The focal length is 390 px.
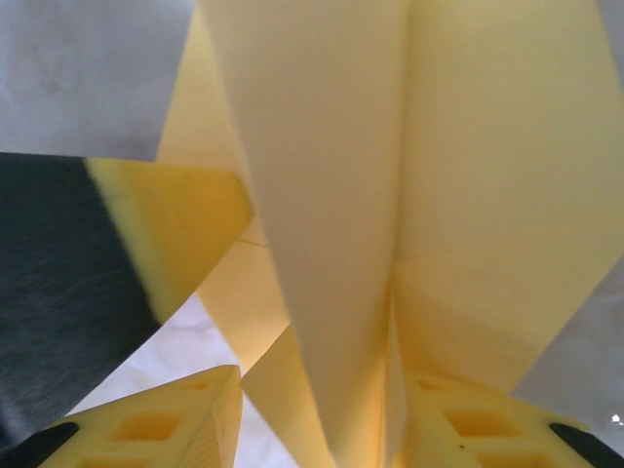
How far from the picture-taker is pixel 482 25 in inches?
3.19

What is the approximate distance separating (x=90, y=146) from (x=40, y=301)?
0.102m

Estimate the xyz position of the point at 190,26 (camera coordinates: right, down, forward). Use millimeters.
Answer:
(-36, -63, 114)

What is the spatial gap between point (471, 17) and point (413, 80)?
0.055 ft

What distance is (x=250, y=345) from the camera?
4.91 inches

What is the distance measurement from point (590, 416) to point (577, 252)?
0.039 meters

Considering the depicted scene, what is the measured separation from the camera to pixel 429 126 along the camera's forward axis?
0.296 ft

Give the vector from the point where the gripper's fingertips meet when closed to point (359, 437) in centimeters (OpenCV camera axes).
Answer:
(1.2, 1.9, 1.0)

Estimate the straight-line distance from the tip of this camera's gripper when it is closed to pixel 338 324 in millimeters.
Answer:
15

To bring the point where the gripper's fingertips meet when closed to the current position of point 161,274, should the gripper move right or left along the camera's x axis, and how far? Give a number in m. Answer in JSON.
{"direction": "left", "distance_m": 0.029}

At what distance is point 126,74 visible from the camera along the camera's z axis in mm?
129

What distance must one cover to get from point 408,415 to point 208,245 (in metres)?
0.052

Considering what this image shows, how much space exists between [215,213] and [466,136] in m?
0.059

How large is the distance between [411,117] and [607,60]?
0.038 metres

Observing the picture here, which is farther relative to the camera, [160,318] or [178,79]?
[178,79]

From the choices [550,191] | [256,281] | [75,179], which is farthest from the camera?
[256,281]

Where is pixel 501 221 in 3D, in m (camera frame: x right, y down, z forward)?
(0.044, -0.004, 0.088)

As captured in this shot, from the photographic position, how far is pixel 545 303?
3.40 inches

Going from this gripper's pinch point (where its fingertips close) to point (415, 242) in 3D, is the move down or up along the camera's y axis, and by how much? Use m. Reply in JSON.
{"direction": "up", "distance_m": 0.034}

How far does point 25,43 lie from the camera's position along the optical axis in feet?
0.487

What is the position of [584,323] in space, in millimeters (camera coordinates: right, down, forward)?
(60, 19, 84)

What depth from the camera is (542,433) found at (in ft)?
0.197

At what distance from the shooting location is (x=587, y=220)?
0.080m

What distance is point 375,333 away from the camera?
3.98 inches

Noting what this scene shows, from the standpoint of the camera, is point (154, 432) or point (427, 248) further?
point (427, 248)

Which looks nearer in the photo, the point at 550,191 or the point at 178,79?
the point at 550,191

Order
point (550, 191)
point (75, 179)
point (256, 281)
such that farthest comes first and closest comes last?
1. point (256, 281)
2. point (550, 191)
3. point (75, 179)
